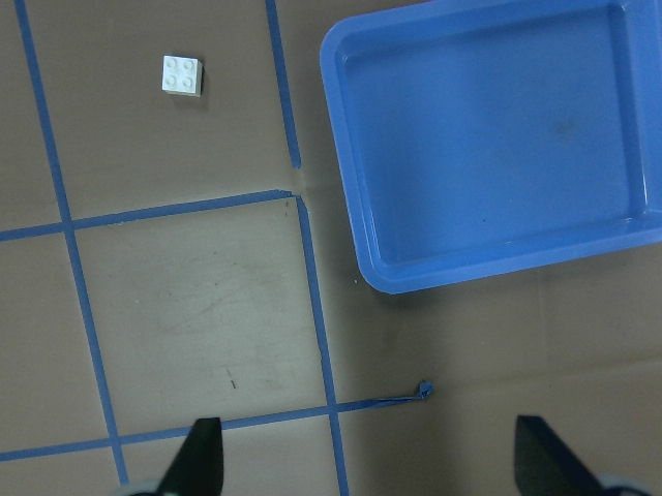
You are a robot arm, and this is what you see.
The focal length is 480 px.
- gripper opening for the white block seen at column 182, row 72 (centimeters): 4
